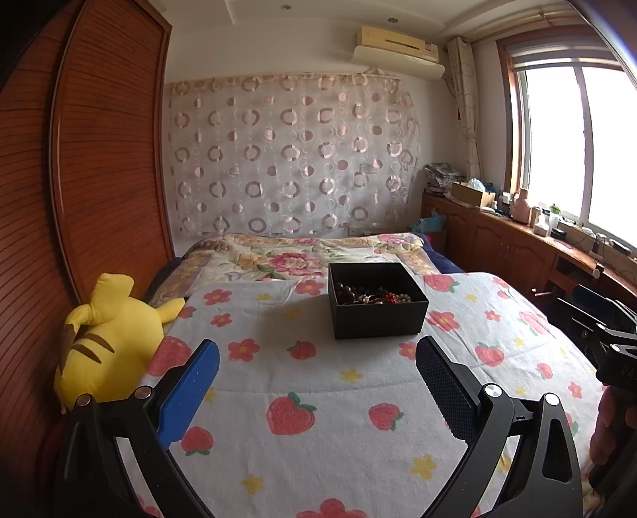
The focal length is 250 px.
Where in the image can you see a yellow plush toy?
(108,339)

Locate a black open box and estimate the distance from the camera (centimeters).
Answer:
(376, 305), 30.2 centimeters

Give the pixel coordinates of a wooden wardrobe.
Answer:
[100,167]

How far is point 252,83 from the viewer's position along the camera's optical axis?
1.588 metres

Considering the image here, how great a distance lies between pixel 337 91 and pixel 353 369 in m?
2.214

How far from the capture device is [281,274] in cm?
108.1

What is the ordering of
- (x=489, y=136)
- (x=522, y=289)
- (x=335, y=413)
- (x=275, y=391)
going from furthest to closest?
(x=489, y=136)
(x=522, y=289)
(x=275, y=391)
(x=335, y=413)

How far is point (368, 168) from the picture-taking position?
204.0 centimetres

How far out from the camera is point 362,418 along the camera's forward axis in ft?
0.701

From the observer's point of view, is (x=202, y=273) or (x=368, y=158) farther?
(x=368, y=158)

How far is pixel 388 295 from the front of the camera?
0.385m

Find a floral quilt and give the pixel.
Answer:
[303, 255]

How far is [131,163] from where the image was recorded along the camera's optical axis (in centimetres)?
74.4

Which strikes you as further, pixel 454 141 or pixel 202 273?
pixel 454 141

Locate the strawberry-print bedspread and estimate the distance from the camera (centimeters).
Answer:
[319,399], 23.8 centimeters

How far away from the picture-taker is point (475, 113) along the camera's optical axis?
60.93 inches

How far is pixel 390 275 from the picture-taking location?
16.40 inches

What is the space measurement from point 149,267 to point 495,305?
128.7 cm

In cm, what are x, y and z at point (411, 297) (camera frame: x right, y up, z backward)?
(14.4, -4.0, -35.8)

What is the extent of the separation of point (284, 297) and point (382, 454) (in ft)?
0.999

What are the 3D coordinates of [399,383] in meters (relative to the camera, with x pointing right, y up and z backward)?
(0.094, -0.130, -0.251)

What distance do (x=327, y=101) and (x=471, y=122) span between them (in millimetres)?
1332
